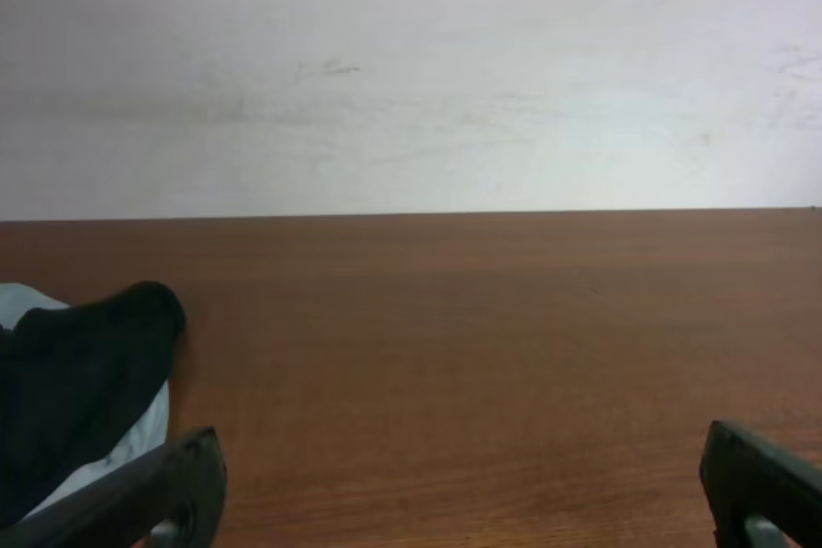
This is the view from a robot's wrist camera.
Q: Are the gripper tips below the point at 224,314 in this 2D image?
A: Yes
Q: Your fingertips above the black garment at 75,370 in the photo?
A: No
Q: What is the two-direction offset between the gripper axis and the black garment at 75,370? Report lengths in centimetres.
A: Left: 23.9 cm, down: 11.2 cm
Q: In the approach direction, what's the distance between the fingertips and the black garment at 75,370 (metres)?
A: Approximately 0.171 m
